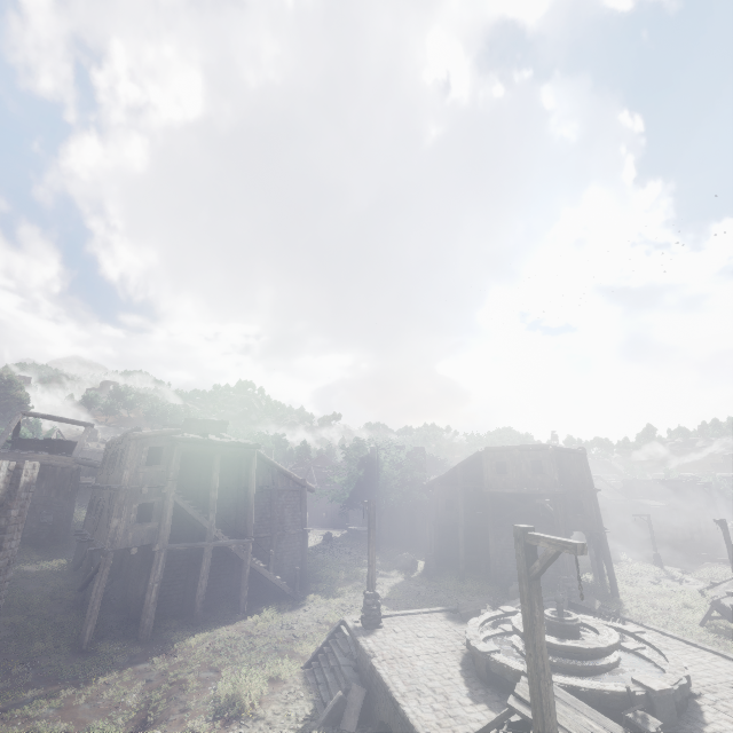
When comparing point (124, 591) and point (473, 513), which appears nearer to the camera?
point (124, 591)

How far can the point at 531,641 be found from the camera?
6547mm

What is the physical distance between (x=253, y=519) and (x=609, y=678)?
18.0 meters

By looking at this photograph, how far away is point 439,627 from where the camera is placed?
1484 cm

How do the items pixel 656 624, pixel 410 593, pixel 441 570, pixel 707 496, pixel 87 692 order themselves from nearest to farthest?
1. pixel 87 692
2. pixel 656 624
3. pixel 410 593
4. pixel 441 570
5. pixel 707 496

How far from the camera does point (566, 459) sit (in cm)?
2698

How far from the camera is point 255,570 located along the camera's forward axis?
70.6 ft

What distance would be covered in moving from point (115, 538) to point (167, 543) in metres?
2.39

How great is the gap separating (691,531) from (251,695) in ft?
224

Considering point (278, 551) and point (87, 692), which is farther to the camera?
point (278, 551)

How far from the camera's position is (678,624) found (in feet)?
62.8

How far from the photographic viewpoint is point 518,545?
23.3ft

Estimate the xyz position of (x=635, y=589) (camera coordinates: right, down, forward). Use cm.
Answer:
(1993, 1653, 2720)

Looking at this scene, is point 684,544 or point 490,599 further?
point 684,544

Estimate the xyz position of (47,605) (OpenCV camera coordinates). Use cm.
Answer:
(-1690, 1265, 1942)

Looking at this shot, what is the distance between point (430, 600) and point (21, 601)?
22.3m

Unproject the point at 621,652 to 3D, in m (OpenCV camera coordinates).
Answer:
(8.08, 9.06, 11.62)

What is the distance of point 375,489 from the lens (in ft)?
123

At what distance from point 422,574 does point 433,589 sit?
348 cm

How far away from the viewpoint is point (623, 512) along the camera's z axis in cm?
4984

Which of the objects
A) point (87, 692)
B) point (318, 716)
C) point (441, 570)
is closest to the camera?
point (318, 716)

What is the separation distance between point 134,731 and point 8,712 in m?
4.17

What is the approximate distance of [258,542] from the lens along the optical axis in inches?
942
